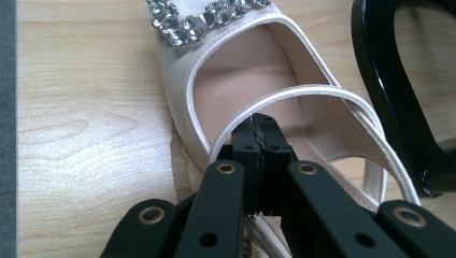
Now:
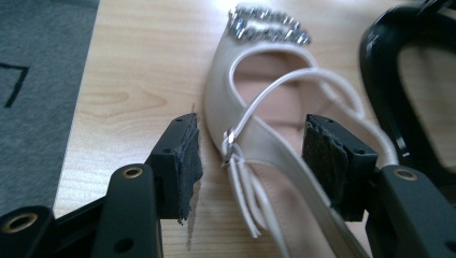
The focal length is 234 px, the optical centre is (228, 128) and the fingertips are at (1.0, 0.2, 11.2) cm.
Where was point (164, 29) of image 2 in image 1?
[118, 18]
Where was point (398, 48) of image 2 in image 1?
[393, 10]
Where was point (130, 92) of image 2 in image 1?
[89, 118]
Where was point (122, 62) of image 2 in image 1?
[69, 76]
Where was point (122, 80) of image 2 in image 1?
[73, 101]
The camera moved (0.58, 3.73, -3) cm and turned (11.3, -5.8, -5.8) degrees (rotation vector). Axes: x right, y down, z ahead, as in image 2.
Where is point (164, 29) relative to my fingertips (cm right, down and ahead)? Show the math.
Match in image 1: (118, 18)
Lens distortion: small
With the camera's turn undone = (118, 18) rotated by (-11.3, 5.8, 5.8) degrees = (160, 65)
Parallax in y = 65 - 29 = 36 px
Pixels from centre = 65 - 128 = -63 px
Depth = (focal length × move down - pixels from centre × move ahead) / parallax = (234 × 3.73 - (-63) × (-3)) / 36 = (872.82 - 189) / 36 = 683.82 / 36 = 19.0 cm
Right of the camera = (x - centre x) × depth / focal length = (164 - 228) × 19.0 / 234 = -5.2 cm
Down from the camera = (y - centre y) × depth / focal length = (29 - 128) × 19.0 / 234 = -8.0 cm
Offset = (right, down, depth) - fingertips = (-5.2, -8.0, 19.0) - (1.0, 0.2, 11.2) = (-6.2, -8.2, 7.8) cm
Between the fingers? no
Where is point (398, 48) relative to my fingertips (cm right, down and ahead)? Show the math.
Match in image 1: (393, 10)
Lens distortion: small
With the camera's turn undone = (393, 10) rotated by (-11.3, 5.8, 5.8) degrees = (427, 74)
Parallax in x = 427 - 398 = 29 px
Pixels from centre = 427 - 228 = 199 px
Depth = (focal length × move right - pixels from centre × move ahead) / parallax = (234 × 0.58 - 199 × (-3)) / 29 = (135.72 - (-597)) / 29 = 732.72 / 29 = 25.3 cm
Right of the camera ≈ 18.6 cm
Down from the camera ≈ -8.8 cm
Offset = (right, down, depth) - fingertips = (18.6, -8.8, 25.3) - (1.0, 0.2, 11.2) = (17.6, -9.0, 14.1) cm
Between the fingers? no
